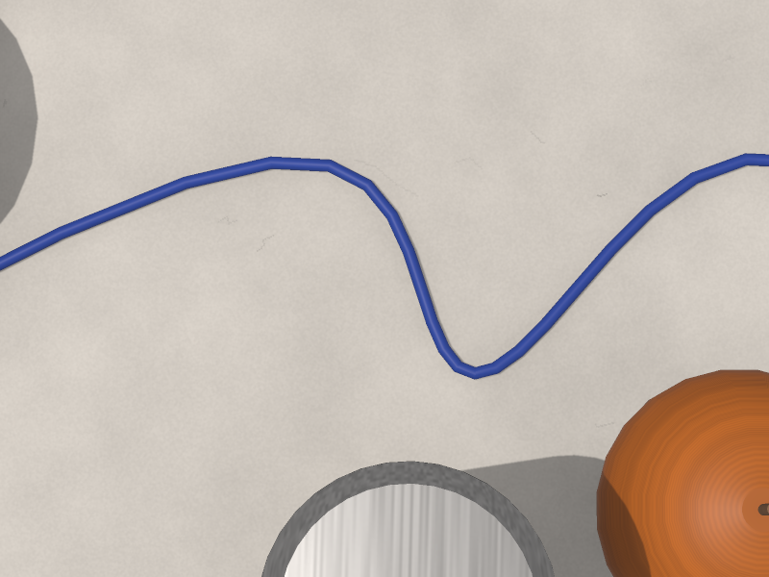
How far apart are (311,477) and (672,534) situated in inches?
3.82

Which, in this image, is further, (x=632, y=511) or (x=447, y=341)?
(x=447, y=341)

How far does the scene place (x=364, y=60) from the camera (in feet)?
1.589

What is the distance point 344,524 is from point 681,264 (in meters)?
0.169

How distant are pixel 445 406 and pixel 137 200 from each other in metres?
0.091

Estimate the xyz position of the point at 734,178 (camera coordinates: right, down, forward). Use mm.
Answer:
(87, -27, 480)

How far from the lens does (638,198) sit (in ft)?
1.574

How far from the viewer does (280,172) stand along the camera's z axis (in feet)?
1.577

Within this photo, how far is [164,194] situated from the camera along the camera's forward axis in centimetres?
47.7

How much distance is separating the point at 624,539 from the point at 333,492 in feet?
0.353

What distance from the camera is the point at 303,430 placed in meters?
0.473

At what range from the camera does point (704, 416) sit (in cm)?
42.2

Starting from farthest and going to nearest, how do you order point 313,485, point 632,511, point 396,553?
point 313,485
point 632,511
point 396,553

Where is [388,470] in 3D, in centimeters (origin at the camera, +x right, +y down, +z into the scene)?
(0.1, 3.2, 34.0)

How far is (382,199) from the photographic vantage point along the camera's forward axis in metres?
0.477

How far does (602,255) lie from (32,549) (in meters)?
0.156

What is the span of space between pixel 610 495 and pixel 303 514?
0.366ft

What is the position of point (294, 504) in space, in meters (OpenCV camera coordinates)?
(-0.022, 0.052, 0.471)

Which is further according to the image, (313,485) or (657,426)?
(313,485)

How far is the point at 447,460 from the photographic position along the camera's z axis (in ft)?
1.548

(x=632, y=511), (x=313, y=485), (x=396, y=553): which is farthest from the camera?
(x=313, y=485)

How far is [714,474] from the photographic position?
0.414 m
